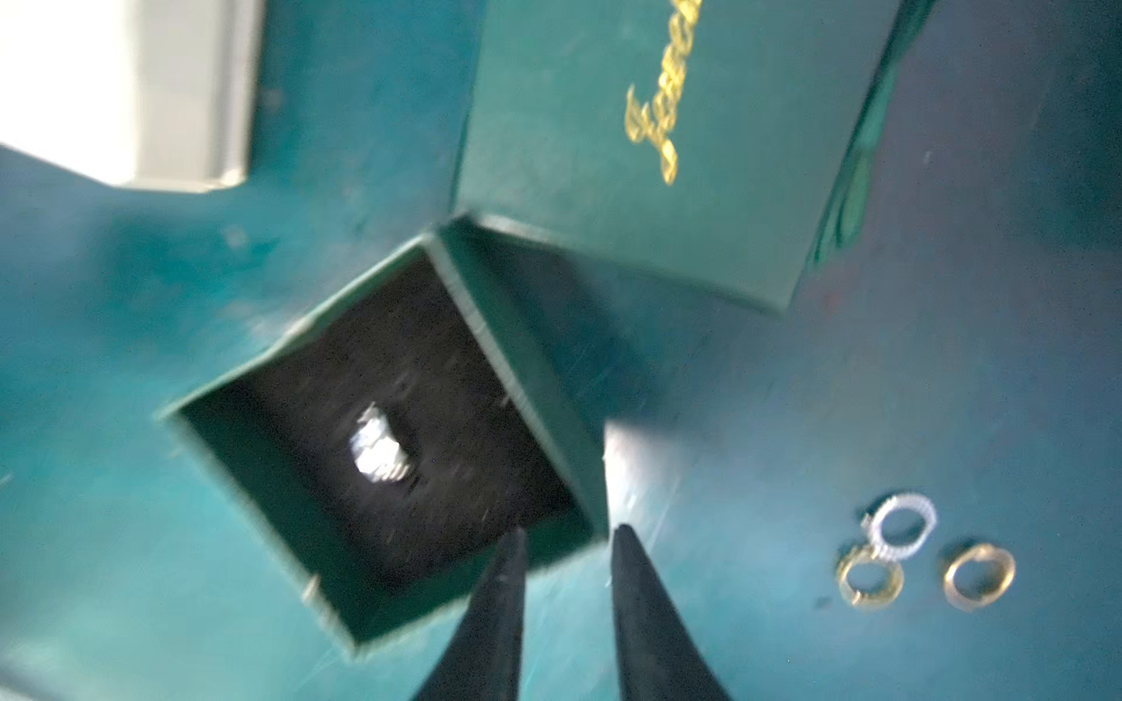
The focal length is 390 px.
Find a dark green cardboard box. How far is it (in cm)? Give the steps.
Pixel: (558, 183)
Endpoints: (480, 55), (842, 156)
Apparent size = sqrt((842 - 480)**2 + (156 - 55)**2) = 376 px
Physical size ~ 8.1 cm
Depth = focal length * physical size / apparent size = 390 * 8.1 / 376 = 8.4 cm
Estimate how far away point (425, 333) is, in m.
0.12
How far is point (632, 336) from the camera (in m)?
0.12
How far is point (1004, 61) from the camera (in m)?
0.10
